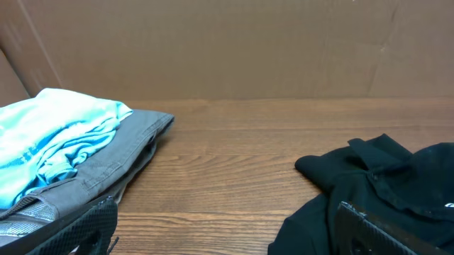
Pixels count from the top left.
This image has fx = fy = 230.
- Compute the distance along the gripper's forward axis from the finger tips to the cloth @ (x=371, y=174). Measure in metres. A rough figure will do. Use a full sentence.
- Along where the gripper points, the separation between its tips and the cloth @ (x=371, y=174) is 0.19 m.
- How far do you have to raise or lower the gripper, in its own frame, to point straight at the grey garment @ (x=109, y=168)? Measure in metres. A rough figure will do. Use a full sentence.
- The gripper's vertical error to the grey garment @ (x=109, y=168), expressed in its own frame, is 0.10 m down.
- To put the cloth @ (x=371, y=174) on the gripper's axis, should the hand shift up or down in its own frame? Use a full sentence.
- To aim directly at the cloth @ (x=371, y=174), the end effector must shift, in its own frame, down.
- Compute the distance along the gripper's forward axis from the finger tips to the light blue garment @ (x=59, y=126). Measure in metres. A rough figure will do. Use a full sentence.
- Along where the gripper points, the separation between its tips and the light blue garment @ (x=59, y=126) is 0.21 m.
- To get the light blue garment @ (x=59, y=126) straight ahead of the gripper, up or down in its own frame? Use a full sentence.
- For pointing at the light blue garment @ (x=59, y=126), the required vertical shift in the gripper frame is down.
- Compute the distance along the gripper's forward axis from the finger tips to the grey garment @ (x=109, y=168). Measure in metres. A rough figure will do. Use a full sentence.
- Along where the gripper points, the separation between its tips and the grey garment @ (x=109, y=168) is 0.16 m.
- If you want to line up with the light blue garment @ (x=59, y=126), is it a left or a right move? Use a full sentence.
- The lateral correction needed for the light blue garment @ (x=59, y=126) is to the left.
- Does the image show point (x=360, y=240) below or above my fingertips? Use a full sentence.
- Point (x=360, y=240) appears below the fingertips in the image.
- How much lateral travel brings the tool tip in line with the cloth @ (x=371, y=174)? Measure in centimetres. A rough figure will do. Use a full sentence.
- Seen from the wrist camera, the cloth @ (x=371, y=174) is offset from the fingertips by 20 cm right.
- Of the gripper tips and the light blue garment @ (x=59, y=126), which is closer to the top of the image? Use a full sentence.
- The light blue garment @ (x=59, y=126) is nearer the top of the image than the gripper tips.
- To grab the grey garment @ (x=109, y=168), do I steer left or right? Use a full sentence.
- From the hand's current position, the grey garment @ (x=109, y=168) is to the left.
